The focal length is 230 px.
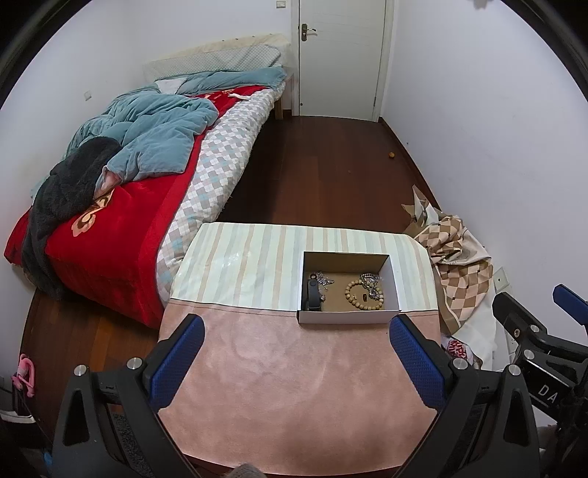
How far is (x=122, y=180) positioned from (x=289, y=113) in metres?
1.99

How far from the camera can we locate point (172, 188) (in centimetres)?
57.8

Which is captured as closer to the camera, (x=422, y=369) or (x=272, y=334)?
(x=422, y=369)

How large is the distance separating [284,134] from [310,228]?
1.59 meters

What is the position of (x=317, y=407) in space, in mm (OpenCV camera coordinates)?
(37, 272, 319)

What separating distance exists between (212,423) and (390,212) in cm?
129.2

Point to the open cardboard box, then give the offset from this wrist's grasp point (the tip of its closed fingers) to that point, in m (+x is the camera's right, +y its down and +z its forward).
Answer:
(347, 316), offset (0.091, 0.082, 0.242)

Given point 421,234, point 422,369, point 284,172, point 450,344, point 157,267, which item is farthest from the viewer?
point 284,172

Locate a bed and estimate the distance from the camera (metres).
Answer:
(121,206), 0.538 metres

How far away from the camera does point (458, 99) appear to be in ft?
2.54

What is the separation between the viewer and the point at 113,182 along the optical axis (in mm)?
598

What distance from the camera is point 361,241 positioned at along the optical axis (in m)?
0.53

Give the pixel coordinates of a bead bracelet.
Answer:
(355, 294)

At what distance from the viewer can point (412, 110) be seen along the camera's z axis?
134.3 cm

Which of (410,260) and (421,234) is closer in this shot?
(410,260)

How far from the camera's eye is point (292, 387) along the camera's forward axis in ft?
1.12

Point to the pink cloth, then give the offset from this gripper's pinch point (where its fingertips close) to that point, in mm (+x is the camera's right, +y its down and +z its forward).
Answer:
(294,386), offset (-2, 205, 212)

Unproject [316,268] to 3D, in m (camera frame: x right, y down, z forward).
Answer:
(0.043, 0.039, 0.468)

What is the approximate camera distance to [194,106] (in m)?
0.80

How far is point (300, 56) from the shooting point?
5.094ft

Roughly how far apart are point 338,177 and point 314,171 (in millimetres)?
166
